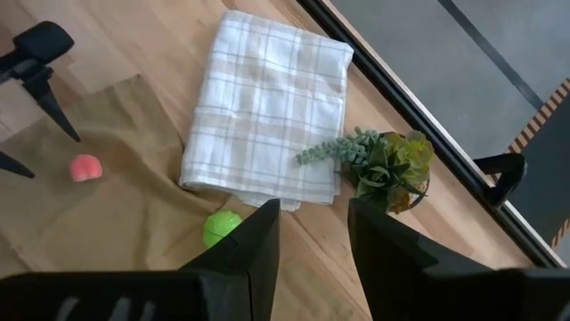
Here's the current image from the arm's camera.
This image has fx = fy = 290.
In the frame, the folded white cloth at pixel (268,107) relative to the leafy potted plant is on the left.
Along the image's vertical axis, the leafy potted plant is displaced from the folded white cloth at pixel (268,107) in this direction: down.
